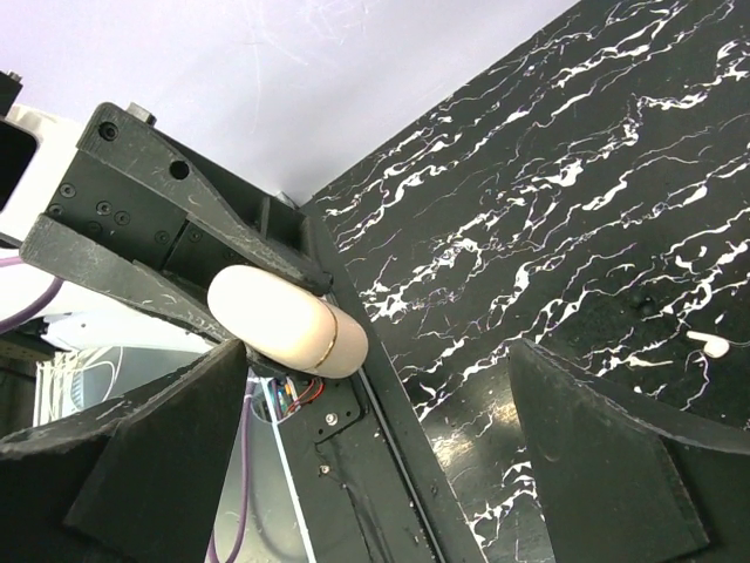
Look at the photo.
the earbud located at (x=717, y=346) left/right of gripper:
Right.
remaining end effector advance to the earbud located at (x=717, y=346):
5.2 inches.
